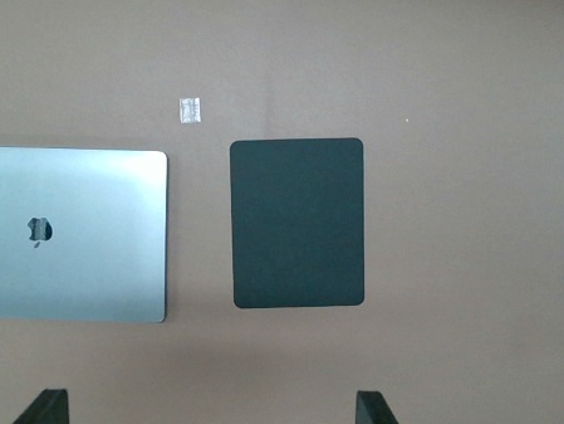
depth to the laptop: 0.571 m
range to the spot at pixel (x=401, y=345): 0.621 m
